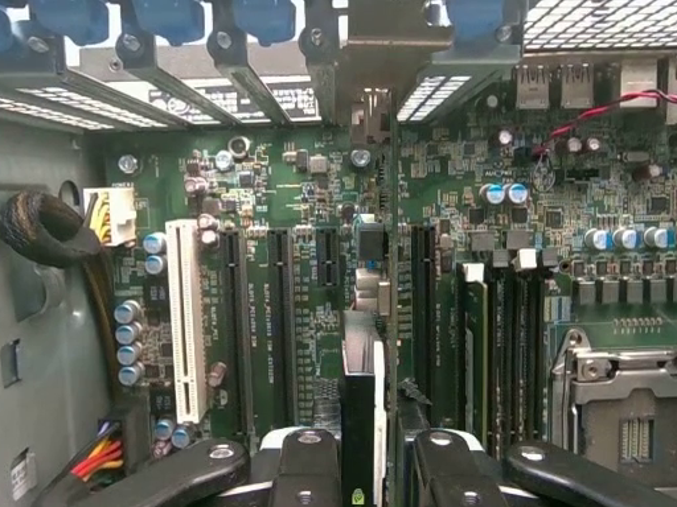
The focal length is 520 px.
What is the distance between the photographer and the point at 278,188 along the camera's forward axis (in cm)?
22.4

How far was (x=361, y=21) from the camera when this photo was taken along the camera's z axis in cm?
10.6

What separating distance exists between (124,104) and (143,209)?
0.074m

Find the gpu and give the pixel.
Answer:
(358,435)

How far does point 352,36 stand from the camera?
0.349ft

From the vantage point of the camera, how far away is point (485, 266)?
0.213 m

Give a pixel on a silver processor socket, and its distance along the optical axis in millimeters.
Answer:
[634,408], 231 millimeters

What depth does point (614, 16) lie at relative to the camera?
14.5 centimetres

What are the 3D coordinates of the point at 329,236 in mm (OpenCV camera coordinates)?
(-4, -7, 223)

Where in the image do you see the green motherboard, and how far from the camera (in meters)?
[318,196], 0.225 meters

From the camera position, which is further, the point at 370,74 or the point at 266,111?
the point at 266,111

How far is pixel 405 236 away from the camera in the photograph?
0.736 ft

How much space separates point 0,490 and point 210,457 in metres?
0.114

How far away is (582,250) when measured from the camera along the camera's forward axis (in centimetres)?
22.6

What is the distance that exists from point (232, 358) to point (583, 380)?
15.5 cm

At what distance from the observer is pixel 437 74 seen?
12.4cm

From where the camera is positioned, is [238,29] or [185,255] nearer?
[238,29]

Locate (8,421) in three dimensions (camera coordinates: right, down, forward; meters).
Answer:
(-0.108, 0.055, 0.171)

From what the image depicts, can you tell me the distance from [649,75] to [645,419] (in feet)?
0.487

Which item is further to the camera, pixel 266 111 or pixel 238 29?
pixel 266 111
